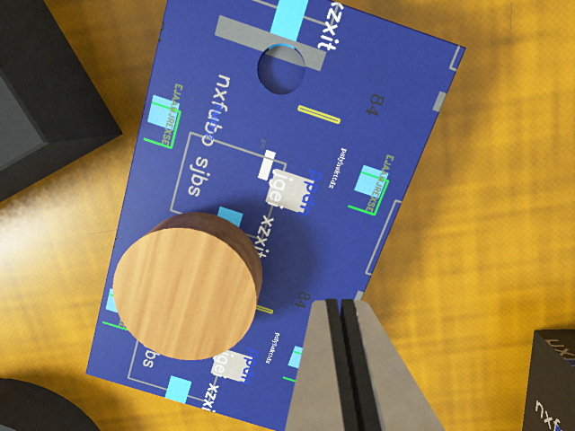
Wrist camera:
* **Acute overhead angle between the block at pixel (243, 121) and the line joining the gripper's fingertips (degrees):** 72
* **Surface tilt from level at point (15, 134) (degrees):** 0
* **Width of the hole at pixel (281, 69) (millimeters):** 15
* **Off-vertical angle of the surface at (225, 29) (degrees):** 90
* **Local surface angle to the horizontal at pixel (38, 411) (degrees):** 90
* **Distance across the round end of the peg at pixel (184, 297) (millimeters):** 44
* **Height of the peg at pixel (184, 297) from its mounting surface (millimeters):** 19
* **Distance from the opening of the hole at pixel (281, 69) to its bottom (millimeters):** 4
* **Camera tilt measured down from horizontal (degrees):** 75
